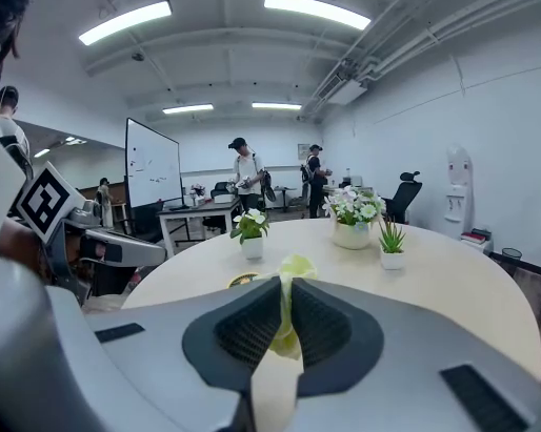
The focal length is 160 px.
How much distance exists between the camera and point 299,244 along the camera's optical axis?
0.57 metres

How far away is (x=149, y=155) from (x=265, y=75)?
3167 mm

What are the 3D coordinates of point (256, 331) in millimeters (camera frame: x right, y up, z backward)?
(-9, -65, -81)

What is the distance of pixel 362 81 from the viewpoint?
2.23m

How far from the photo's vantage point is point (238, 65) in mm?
2555

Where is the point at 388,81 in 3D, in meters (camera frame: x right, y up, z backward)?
(2.254, 2.588, -1.939)

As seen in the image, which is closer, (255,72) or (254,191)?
(254,191)

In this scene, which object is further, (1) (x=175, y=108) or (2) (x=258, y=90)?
(2) (x=258, y=90)

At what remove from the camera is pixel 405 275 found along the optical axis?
0.28 metres

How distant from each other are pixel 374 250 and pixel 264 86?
4575 mm

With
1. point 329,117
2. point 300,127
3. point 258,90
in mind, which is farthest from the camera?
point 300,127

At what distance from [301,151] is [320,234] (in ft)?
16.37

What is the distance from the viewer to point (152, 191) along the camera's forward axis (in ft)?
5.71

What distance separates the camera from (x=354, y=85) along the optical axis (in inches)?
93.38

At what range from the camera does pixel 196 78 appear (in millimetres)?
2819

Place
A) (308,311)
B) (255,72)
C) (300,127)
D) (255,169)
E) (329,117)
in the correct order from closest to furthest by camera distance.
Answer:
(308,311)
(255,169)
(255,72)
(329,117)
(300,127)

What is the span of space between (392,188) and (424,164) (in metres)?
0.82

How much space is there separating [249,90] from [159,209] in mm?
3702

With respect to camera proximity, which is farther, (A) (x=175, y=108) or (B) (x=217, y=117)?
(B) (x=217, y=117)

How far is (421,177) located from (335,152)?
289.7 cm

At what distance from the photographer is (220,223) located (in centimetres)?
245.2

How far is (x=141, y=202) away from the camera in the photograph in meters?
1.54

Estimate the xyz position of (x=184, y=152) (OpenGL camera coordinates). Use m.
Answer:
(-2.665, 1.873, -4.386)
